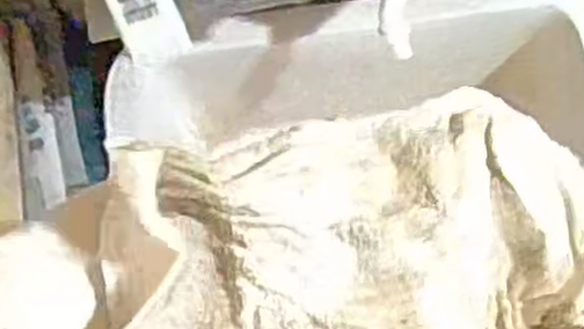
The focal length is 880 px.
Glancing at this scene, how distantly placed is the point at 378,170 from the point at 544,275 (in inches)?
3.67

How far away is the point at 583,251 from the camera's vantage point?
0.392m

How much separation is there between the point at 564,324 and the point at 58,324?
212 millimetres

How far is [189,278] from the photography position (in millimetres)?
369

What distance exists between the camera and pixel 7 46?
75.8cm

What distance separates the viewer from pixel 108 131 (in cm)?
77.7

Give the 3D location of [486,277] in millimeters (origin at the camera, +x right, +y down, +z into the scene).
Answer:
(87, 51, 385)

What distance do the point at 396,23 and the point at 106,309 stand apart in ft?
1.258

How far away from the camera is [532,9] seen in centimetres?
77.8

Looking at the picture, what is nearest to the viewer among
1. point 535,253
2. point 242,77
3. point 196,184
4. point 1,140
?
point 196,184

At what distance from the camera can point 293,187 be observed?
0.364 m

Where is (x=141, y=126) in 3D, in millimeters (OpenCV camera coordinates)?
(-127, -32, 797)

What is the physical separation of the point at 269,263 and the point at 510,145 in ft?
0.445

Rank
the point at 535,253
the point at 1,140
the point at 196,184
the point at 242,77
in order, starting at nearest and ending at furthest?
the point at 196,184, the point at 535,253, the point at 1,140, the point at 242,77

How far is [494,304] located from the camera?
39.6cm

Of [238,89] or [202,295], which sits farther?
[238,89]

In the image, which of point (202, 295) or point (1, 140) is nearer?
point (202, 295)

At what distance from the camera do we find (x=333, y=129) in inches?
15.82

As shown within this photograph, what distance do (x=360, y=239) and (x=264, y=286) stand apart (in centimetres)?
4.5

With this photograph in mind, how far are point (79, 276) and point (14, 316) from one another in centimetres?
2.8

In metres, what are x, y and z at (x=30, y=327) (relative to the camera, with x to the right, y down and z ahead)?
(-0.096, 0.061, 0.347)

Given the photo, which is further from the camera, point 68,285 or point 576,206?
point 576,206

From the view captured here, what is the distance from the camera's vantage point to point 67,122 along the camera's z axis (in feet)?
2.515
